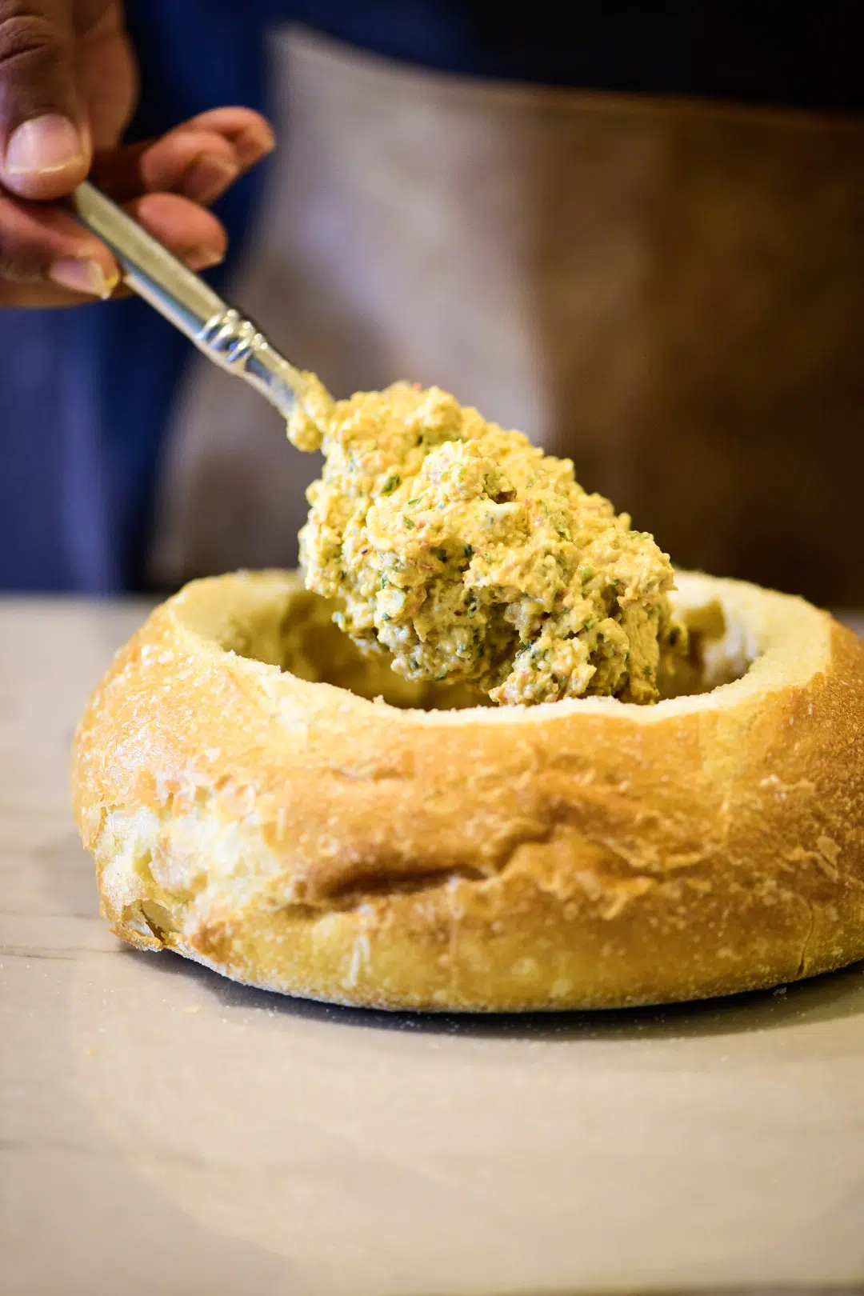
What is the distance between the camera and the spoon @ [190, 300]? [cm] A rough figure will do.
The camera is 48 centimetres from the spoon @ [190, 300].
